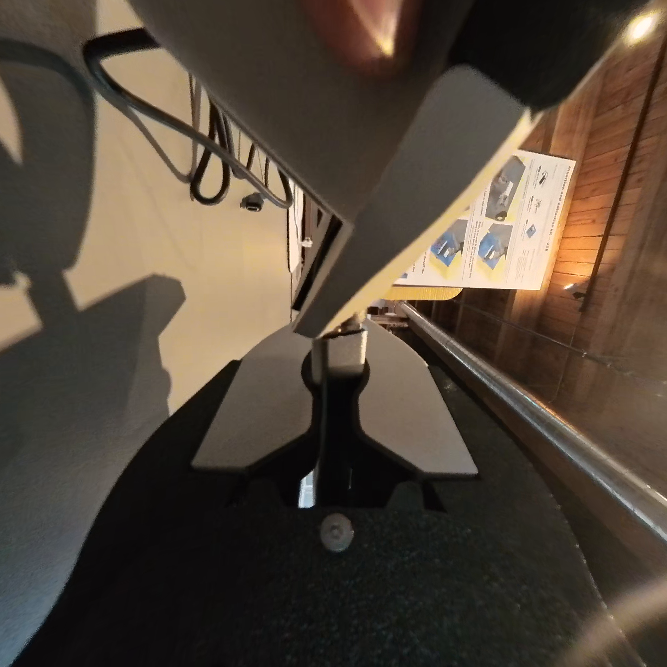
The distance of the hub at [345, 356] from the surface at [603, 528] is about 3014 millimeters.
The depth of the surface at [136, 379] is 106 millimeters.
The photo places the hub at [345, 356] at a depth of 82 millimeters.
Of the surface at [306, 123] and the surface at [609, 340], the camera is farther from the surface at [609, 340].
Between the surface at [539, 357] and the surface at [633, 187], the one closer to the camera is the surface at [633, 187].
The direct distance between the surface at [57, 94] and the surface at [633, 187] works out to 3808 millimeters.
